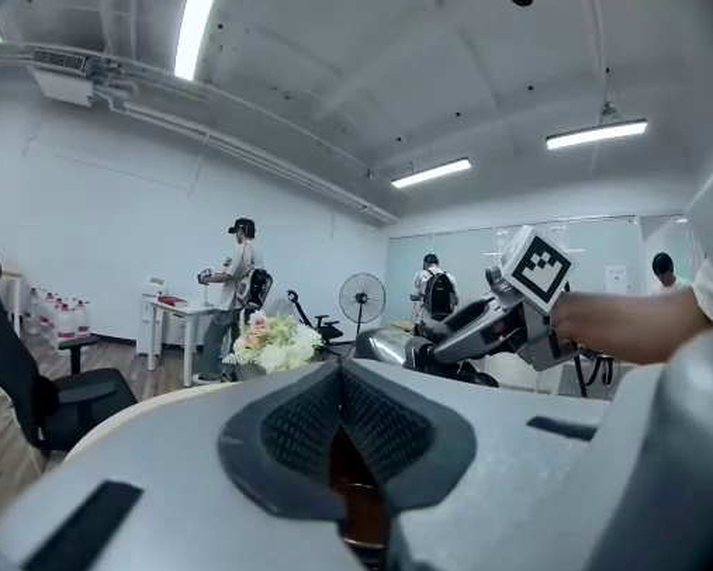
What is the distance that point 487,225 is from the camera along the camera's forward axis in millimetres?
3202

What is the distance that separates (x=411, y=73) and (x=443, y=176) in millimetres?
2216

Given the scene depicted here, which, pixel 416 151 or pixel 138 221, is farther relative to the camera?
pixel 416 151

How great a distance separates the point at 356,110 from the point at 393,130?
715 mm

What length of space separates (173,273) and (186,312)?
1.066m

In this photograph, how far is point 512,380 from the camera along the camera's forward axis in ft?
9.057

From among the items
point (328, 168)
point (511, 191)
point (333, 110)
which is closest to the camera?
point (333, 110)

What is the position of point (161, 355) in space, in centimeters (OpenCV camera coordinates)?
(-231.7, 93.4, 194.2)

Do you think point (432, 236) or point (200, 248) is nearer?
point (200, 248)

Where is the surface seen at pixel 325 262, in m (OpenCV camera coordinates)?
(-0.557, -0.417, 3.786)

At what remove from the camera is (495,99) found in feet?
6.372

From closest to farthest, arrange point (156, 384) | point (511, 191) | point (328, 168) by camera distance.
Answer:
point (156, 384) < point (511, 191) < point (328, 168)

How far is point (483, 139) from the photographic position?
268.1 centimetres

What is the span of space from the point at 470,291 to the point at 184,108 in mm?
5208

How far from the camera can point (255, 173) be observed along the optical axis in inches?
110.37

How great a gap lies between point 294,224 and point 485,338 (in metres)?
3.491

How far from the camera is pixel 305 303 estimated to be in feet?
11.646

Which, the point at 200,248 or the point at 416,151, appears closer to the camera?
the point at 200,248

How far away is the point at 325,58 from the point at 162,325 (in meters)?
3.978

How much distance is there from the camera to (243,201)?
8.957 feet

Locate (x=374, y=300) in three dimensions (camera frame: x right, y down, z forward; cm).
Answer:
(29.4, 23.9, 343.1)

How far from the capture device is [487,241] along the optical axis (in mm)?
3191

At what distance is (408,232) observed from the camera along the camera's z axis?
4.283m
